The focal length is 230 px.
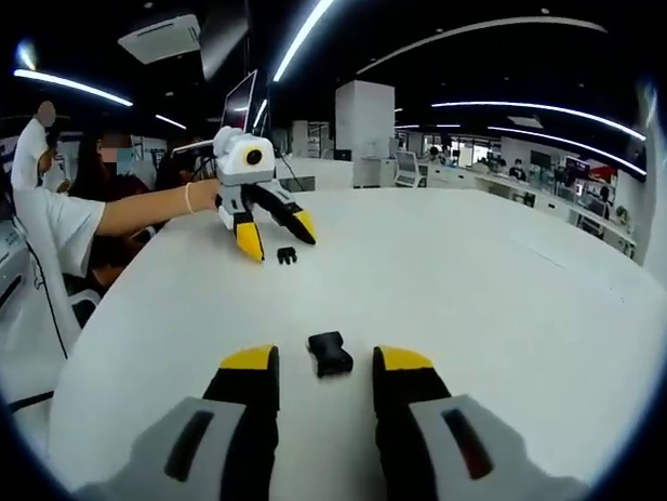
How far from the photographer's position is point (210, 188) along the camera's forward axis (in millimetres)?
323

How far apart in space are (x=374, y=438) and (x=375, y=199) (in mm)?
525

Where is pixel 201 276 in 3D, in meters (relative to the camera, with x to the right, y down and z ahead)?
(-0.140, 0.028, 0.212)

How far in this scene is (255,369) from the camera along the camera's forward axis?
82 mm

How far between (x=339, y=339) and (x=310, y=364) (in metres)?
0.02

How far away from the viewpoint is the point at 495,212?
19.85 inches

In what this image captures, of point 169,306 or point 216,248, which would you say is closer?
point 169,306

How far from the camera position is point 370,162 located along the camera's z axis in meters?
4.28

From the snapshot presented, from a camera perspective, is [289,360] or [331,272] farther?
[331,272]

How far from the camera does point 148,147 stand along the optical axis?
3861 mm

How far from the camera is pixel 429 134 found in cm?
506.5

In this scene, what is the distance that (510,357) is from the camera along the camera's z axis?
0.11 metres

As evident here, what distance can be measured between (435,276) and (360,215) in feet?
0.73

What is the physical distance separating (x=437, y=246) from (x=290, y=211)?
198 millimetres

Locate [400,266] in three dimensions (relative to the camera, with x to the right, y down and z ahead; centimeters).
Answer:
(7.1, 1.7, 23.4)

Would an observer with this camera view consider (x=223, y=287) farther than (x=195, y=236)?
No

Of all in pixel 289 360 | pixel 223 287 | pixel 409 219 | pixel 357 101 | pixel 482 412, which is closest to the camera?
pixel 482 412

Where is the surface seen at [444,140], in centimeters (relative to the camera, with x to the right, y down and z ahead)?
(291.1, -286.6, 492.2)

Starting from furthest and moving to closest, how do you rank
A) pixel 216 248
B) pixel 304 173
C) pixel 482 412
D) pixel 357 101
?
1. pixel 357 101
2. pixel 304 173
3. pixel 216 248
4. pixel 482 412

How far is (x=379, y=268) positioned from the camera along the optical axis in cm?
23.0

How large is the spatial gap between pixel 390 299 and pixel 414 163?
3.09 m

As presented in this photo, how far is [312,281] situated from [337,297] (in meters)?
0.03

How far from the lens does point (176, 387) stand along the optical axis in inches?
3.69
